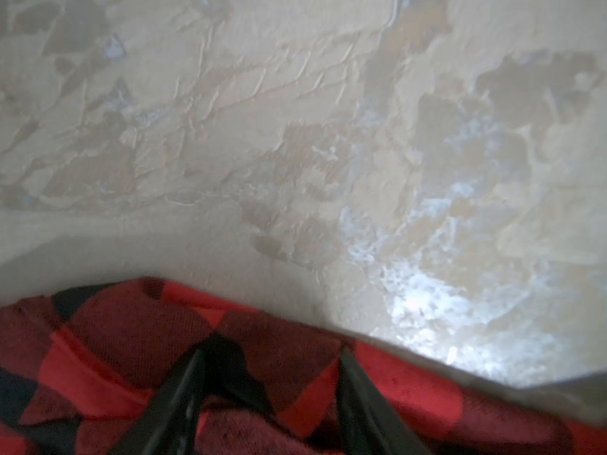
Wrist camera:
1. Along the viewing direction, how far away is the surface at column 498, row 97?
9.6 cm.
2. Let me check the distance from the surface at column 502, row 396 to the surface at column 102, row 165.
17.8 cm.
3. Check whether the distance from the camera to the surface at column 502, row 396 is below 20 cm.
Yes.
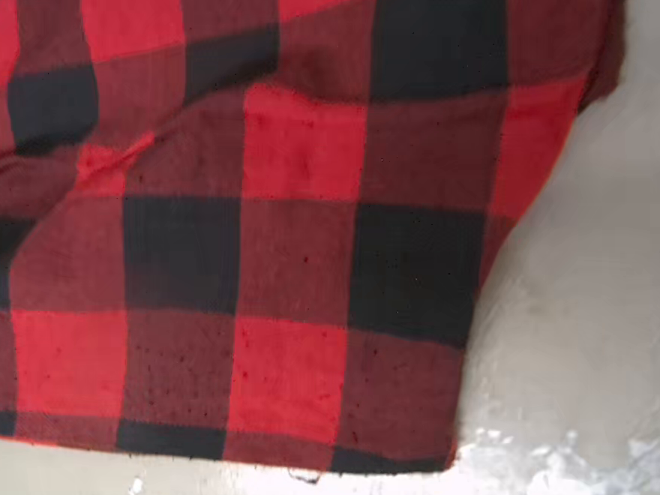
4. Along the viewing direction, how far away is the surface at column 193, row 49?
19.1 cm.
5. Let me check the distance from the surface at column 378, row 285 to the surface at column 378, row 266.
0.6 cm.
6. Check whether the distance from the camera to the surface at column 520, row 454 is below 40 cm.
Yes.
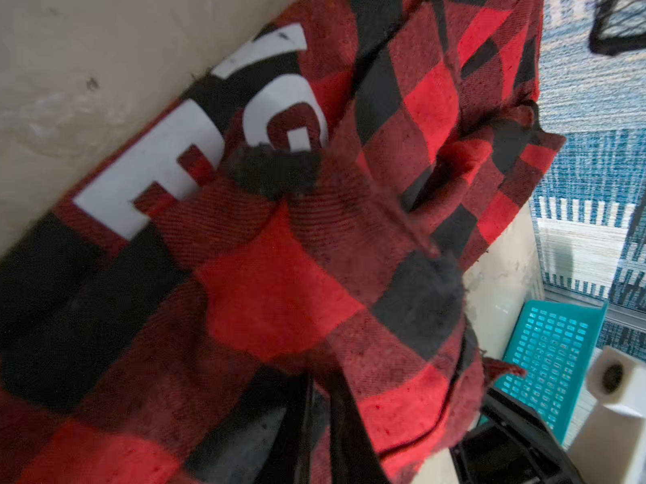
7. Along the viewing direction, how far away is the surface at column 24, row 414?
7.4 cm.
8. Let me check the distance from the surface at column 516, row 153 to the surface at column 24, row 414.
28.1 cm.
9. Check whether the distance from the camera to the surface at column 443, row 444 is below 18 cm.
Yes.
